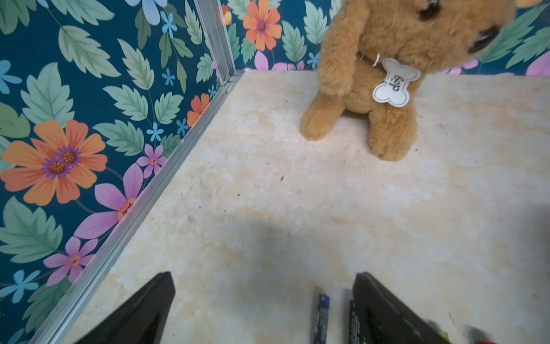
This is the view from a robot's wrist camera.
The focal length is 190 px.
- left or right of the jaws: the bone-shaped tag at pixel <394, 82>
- Right
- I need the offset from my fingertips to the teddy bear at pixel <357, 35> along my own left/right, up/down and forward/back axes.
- 8.6 centimeters right, 11.5 centimeters up, 15.9 centimeters forward
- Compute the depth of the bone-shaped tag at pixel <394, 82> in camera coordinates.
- 21.1 centimeters
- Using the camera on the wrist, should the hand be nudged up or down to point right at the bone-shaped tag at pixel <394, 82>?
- Up
